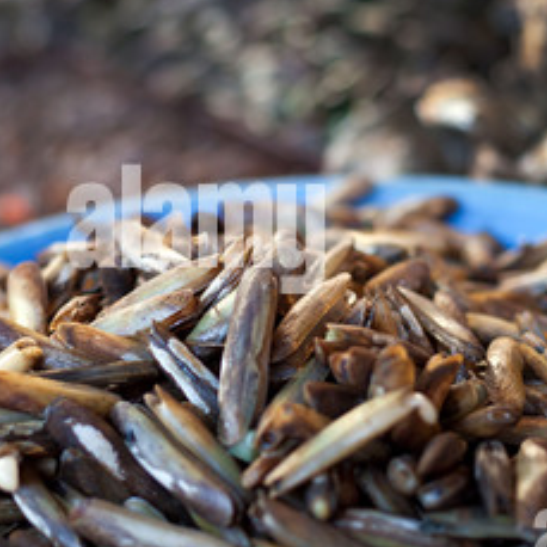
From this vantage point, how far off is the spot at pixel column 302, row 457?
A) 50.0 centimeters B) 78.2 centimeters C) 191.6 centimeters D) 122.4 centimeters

A

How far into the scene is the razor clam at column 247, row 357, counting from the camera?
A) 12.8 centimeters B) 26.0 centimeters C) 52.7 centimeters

C

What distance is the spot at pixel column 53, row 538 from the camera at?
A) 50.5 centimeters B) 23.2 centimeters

A

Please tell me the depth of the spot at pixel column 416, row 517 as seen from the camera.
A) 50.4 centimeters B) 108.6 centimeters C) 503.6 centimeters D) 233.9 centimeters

A

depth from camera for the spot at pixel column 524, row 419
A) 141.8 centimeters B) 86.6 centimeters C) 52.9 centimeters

C

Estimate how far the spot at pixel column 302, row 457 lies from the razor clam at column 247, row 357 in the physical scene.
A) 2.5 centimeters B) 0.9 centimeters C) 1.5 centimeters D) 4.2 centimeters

D

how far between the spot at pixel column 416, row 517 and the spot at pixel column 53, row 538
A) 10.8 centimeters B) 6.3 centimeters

A

